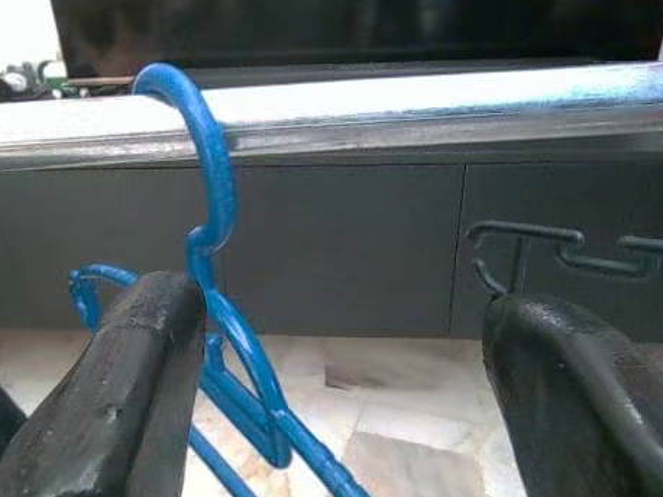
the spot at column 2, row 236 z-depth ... 92cm
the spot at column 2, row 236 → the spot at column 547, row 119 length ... 96cm
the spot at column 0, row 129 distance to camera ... 17cm
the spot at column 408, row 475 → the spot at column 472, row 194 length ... 50cm
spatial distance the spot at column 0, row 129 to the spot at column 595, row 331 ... 17cm
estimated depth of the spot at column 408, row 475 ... 102cm
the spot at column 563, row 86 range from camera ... 16cm
